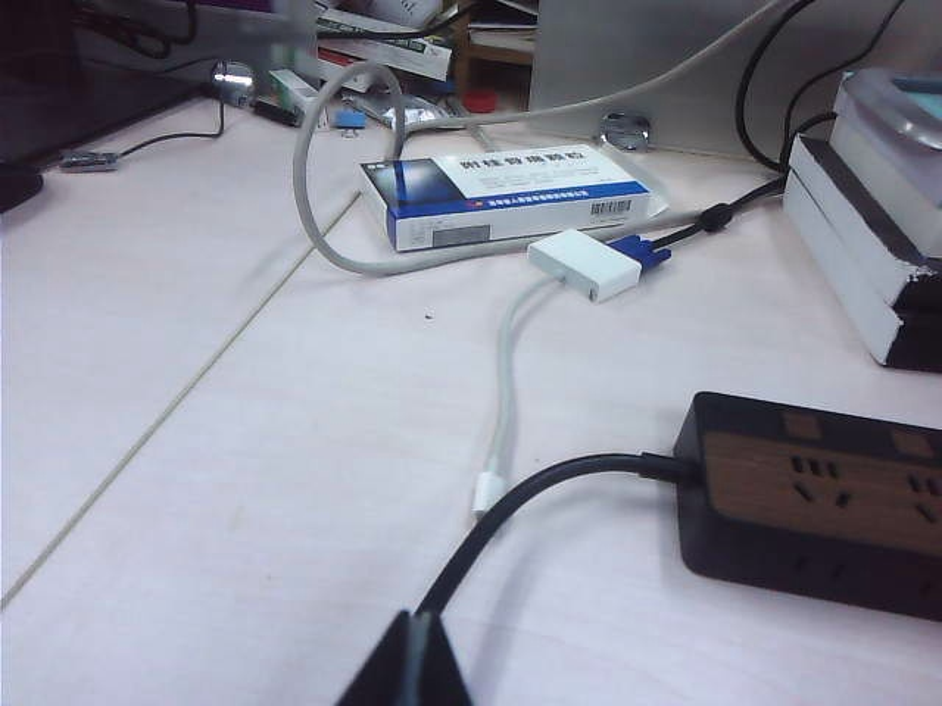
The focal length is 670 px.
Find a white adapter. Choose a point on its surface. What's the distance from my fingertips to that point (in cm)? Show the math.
Where the fingertips would meet: at (418, 622), depth ≈ 9.5 cm
White adapter: at (570, 256), depth ≈ 40.7 cm
Forward = object depth − fingertip depth = 40.7 − 9.5 = 31.2 cm
Right of the fingertips ≈ 6.2 cm
Down from the fingertips ≈ -9.8 cm
Straight-line distance = √(forward² + right² + down²) = √(31.2² + 6.2² + (-9.8)²) = 33.3 cm
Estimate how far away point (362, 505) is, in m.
0.265
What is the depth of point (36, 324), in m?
0.343
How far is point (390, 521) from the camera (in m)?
0.259
